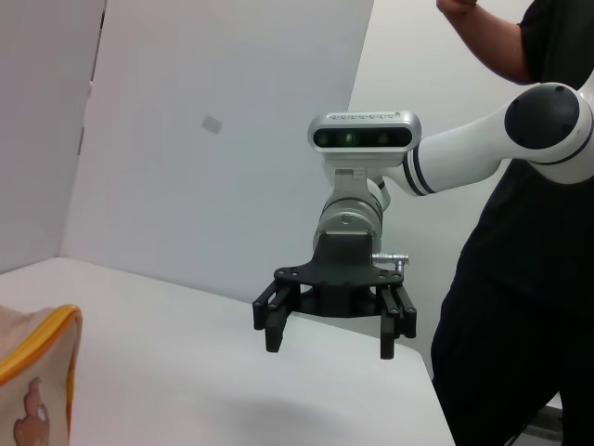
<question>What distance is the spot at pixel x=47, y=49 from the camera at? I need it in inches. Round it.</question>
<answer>Roughly 29 in.</answer>
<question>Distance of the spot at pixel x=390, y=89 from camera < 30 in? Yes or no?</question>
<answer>no</answer>
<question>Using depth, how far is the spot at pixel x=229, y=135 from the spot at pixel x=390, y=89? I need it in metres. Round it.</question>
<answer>Around 0.84 m, point to point.</answer>
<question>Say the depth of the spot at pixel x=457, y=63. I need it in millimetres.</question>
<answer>The depth is 1541 mm.</answer>
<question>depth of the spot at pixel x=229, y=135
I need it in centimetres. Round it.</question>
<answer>Roughly 85 cm.</answer>
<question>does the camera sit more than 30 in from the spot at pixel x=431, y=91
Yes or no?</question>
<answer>yes</answer>
